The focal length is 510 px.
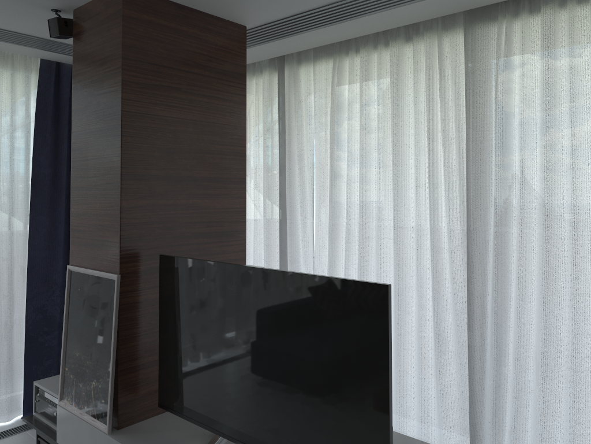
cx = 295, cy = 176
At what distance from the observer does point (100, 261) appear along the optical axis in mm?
2451

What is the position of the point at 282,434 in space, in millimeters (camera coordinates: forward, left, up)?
(1852, 47, -936)

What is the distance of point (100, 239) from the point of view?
2.46 metres

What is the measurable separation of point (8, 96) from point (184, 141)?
1.77 m

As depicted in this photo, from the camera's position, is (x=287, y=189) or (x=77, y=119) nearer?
(x=77, y=119)

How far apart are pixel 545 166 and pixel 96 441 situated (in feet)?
8.11

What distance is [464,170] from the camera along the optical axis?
282cm

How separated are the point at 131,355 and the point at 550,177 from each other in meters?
2.17

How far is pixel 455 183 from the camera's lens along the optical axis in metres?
2.88

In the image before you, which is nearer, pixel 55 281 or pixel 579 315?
pixel 579 315

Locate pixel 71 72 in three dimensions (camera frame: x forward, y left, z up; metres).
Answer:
(3.87, 1.70, 0.79)

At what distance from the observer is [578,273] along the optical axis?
95.0 inches

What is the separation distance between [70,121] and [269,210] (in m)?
1.68

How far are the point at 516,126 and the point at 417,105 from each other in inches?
22.7

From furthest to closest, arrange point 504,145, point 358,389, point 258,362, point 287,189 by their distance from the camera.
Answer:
point 287,189 > point 504,145 > point 258,362 > point 358,389

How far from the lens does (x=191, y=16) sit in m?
2.68

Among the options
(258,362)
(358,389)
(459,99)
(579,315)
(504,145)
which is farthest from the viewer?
(459,99)

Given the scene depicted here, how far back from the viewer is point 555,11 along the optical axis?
250cm

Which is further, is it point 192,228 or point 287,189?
point 287,189

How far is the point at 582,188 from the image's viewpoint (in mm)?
2435

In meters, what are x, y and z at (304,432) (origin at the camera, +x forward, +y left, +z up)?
(1.79, -0.03, -0.89)

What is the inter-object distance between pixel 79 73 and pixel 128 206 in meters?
0.80

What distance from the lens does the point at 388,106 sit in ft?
10.5
